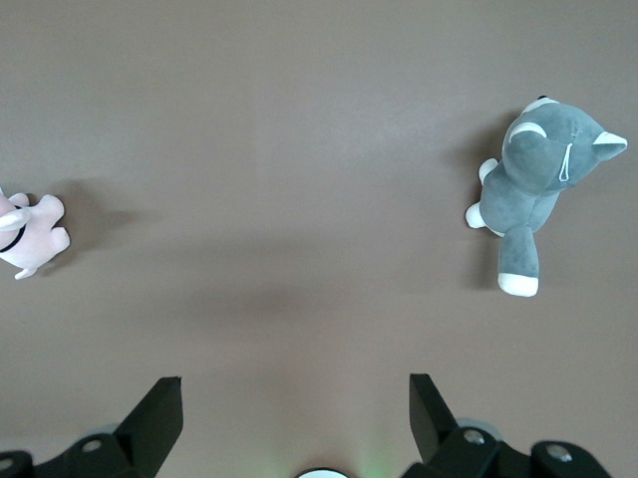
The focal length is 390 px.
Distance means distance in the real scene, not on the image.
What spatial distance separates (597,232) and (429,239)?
277 mm

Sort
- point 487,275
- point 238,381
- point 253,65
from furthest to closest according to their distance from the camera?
point 238,381
point 487,275
point 253,65

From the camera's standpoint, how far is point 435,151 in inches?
24.21

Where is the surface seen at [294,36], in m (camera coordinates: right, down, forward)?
(-0.041, -0.315, 0.591)

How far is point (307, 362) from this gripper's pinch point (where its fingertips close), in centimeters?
54.1

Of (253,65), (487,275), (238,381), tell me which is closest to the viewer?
(253,65)

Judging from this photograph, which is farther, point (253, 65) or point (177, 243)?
point (177, 243)

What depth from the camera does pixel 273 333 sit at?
674mm

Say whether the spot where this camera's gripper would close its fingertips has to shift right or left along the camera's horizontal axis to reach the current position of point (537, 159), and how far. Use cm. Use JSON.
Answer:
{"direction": "right", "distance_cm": 28.0}

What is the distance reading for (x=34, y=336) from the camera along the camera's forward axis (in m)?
0.69

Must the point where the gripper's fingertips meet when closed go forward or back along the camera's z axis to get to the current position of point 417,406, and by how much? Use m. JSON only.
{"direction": "back", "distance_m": 0.025}

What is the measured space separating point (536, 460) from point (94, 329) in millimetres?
751

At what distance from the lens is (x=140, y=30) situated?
1.954ft

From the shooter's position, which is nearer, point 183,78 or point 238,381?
point 183,78

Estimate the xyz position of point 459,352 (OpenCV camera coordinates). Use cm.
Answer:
(24.0, 19.5, 67.1)

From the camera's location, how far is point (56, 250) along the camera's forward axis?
63.3 cm

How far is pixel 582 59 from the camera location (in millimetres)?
585

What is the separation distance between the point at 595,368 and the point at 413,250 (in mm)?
390

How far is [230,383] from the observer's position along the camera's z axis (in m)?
0.69

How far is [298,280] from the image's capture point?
2.154 feet

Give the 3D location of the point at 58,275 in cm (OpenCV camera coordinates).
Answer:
(-45.8, 6.1, 66.6)

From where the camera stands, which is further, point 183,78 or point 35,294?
point 35,294

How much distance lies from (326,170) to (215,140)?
7.27 inches

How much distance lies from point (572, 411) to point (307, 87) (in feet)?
2.39

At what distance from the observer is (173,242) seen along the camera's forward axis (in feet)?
2.14

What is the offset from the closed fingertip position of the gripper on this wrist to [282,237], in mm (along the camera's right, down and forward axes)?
(-54, -65, 481)
